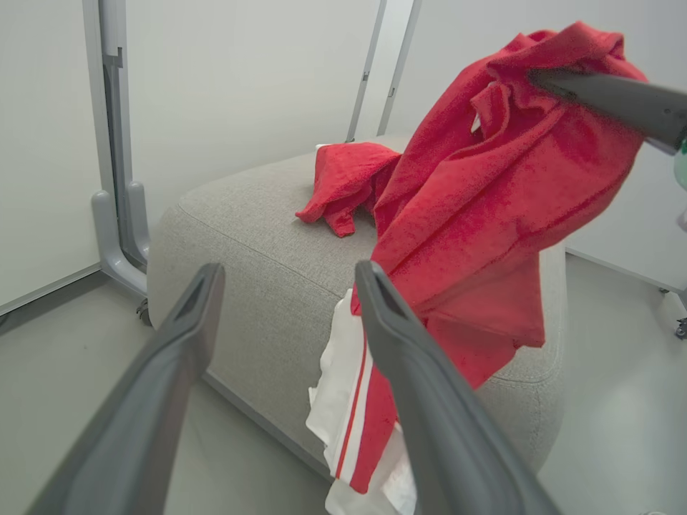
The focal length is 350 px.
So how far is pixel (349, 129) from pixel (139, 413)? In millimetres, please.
1557 millimetres
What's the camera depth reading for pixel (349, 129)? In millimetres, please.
1502 millimetres
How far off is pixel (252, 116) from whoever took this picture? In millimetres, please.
948 millimetres
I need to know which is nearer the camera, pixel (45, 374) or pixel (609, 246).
pixel (45, 374)
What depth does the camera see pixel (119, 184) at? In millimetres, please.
692 millimetres
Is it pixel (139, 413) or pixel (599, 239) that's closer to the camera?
pixel (139, 413)
